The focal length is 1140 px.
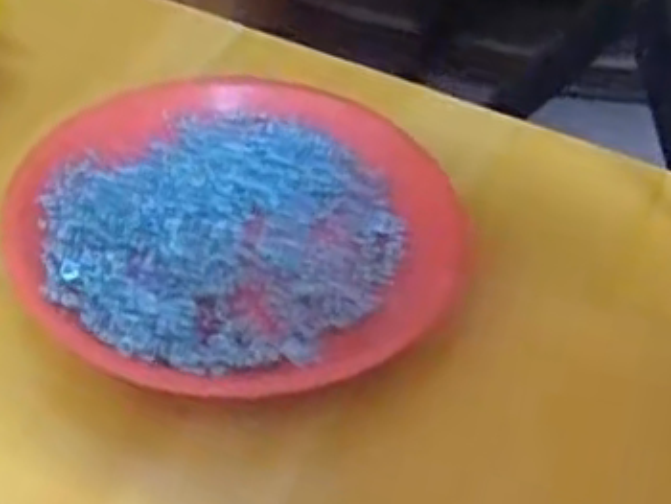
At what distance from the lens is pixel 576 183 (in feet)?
1.838

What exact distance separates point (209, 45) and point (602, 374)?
0.308 meters

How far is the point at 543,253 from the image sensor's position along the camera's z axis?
1.719 ft

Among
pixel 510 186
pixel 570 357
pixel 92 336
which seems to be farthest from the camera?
pixel 510 186

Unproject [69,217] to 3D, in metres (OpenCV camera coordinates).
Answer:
(-0.116, -0.015, 0.492)

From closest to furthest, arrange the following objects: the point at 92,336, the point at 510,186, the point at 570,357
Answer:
the point at 92,336 → the point at 570,357 → the point at 510,186

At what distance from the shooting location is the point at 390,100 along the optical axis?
602 millimetres

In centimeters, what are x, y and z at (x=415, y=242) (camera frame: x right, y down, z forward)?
(3.5, -0.4, 51.1)

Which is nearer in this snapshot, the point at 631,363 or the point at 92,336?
the point at 92,336

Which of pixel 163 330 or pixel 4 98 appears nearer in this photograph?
pixel 163 330

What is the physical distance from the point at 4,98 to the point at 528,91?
1067mm

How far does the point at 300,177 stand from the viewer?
532 millimetres

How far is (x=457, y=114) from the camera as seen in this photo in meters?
0.594

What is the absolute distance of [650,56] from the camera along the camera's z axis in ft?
4.700

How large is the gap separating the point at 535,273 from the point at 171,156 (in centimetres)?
17.4

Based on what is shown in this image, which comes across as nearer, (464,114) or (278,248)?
(278,248)

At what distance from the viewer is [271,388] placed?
0.441 meters

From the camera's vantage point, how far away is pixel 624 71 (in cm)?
147.1

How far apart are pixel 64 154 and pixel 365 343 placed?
0.165m

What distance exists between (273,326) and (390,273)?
0.194ft

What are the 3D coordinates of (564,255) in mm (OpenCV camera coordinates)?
(103, 2, 527)

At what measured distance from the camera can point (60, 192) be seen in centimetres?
49.9

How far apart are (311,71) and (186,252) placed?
0.611ft
